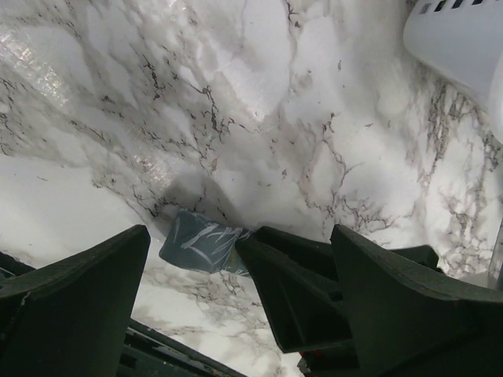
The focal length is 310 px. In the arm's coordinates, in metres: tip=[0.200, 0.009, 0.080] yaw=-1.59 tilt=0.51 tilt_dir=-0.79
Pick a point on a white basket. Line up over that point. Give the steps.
White basket: at (454, 35)
Where the gripper would land: (205, 171)
Gap right in the picture: about 0.118 m
Gap up in the picture: about 0.082 m
Picture right, in the arm's axes = (cos(yaw), sin(yaw)) = (cos(-1.59), sin(-1.59)) = (-0.019, -1.000)
Picture up, in the arm's axes = (-sin(yaw), cos(yaw)) = (1.000, -0.019)
Move = gap right * picture right + gap up * picture up = 0.118 * (-0.019, -1.000) + 0.082 * (1.000, -0.019) = (0.080, -0.120) m
Goal = tip + move = (0.200, 0.009) + (0.080, -0.120) = (0.280, -0.111) m
Length of the move = sqrt(0.080^2 + (-0.120)^2) = 0.144 m
Lined up already (within 0.02 m)? 0.144 >= 0.02, so no
